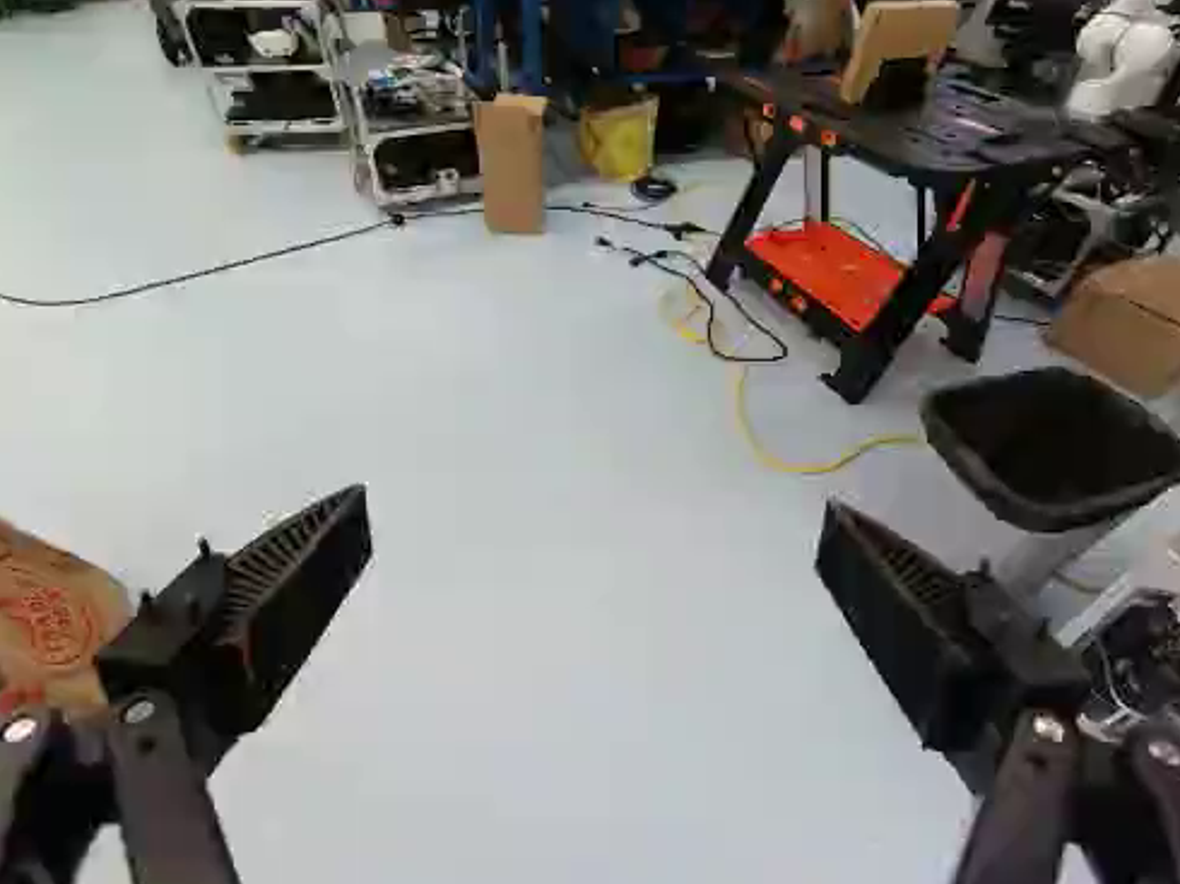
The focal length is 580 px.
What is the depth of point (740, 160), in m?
2.892
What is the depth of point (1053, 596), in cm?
109.8
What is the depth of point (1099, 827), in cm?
10.2
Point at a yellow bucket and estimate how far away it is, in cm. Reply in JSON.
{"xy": [620, 133], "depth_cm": 256.9}
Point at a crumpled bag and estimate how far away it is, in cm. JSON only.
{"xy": [22, 620], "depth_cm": 82.7}
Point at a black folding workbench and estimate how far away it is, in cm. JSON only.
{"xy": [913, 138], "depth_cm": 130.4}
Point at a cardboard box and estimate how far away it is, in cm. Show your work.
Pixel: (511, 167)
Endpoints: (506, 232), (509, 94)
Size in the image = √((509 − 506)² + (232 − 94)²) = 138 px
True size ≈ 49.1 cm
Distance = focal length × true size / size in the image = 580 × 49.1 / 138 = 206.4 cm
